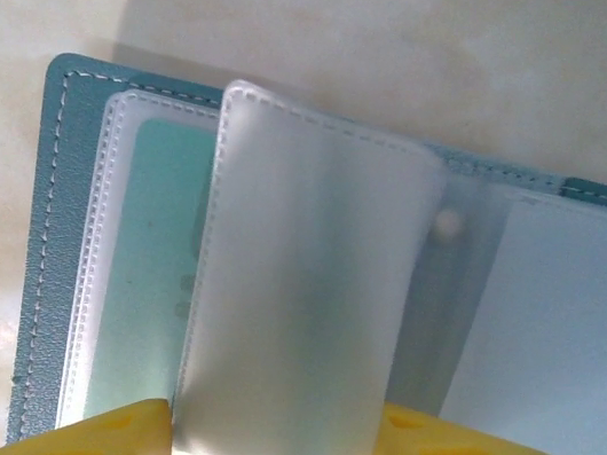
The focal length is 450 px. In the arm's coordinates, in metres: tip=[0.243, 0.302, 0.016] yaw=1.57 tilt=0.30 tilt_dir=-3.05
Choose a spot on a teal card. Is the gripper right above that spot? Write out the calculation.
Teal card: at (150, 258)
Where the gripper would land: (262, 421)
Error right in the image ≈ -0.022 m
Error up in the image ≈ 0.034 m
Image right, in the arm's axes = (cos(yaw), sin(yaw)) = (cos(1.57), sin(1.57)) = (0.001, 1.000)
Image up, in the arm's axes = (-sin(yaw), cos(yaw)) = (-1.000, 0.001)
Move = error right × image right + error up × image up = -0.022 × (0.001, 1.000) + 0.034 × (-1.000, 0.001) = (-0.034, -0.022) m
New position = tip + move = (0.243, 0.302) + (-0.034, -0.022) = (0.209, 0.280) m
Length of the move = √((-0.034)² + (-0.022)²) = 0.040 m
Lined up (within 0.02 m)? 0.040 ≥ 0.02, so no
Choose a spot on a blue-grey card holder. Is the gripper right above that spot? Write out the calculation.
Blue-grey card holder: at (41, 224)
Where the gripper would land: (262, 421)
Error right in the image ≈ -0.046 m
Error up in the image ≈ 0.041 m
Image right, in the arm's axes = (cos(yaw), sin(yaw)) = (cos(1.57), sin(1.57)) = (0.001, 1.000)
Image up, in the arm's axes = (-sin(yaw), cos(yaw)) = (-1.000, 0.001)
Move = error right × image right + error up × image up = -0.046 × (0.001, 1.000) + 0.041 × (-1.000, 0.001) = (-0.041, -0.046) m
New position = tip + move = (0.243, 0.302) + (-0.041, -0.046) = (0.202, 0.256) m
Length of the move = √((-0.041)² + (-0.046)²) = 0.062 m
Lined up (within 0.02 m)? 0.062 ≥ 0.02, so no
